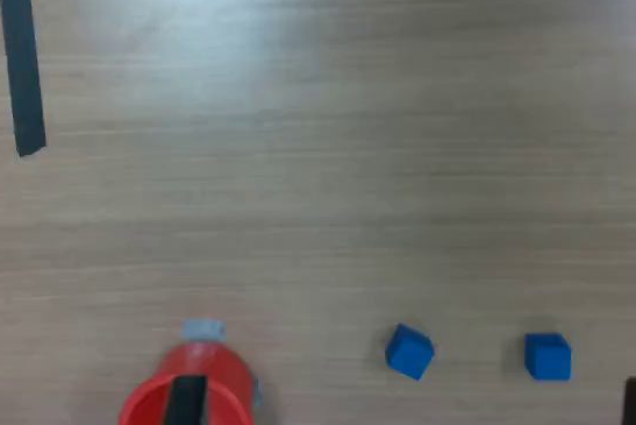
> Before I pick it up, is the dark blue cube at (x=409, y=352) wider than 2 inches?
no
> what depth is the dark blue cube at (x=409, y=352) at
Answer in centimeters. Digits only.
51.2
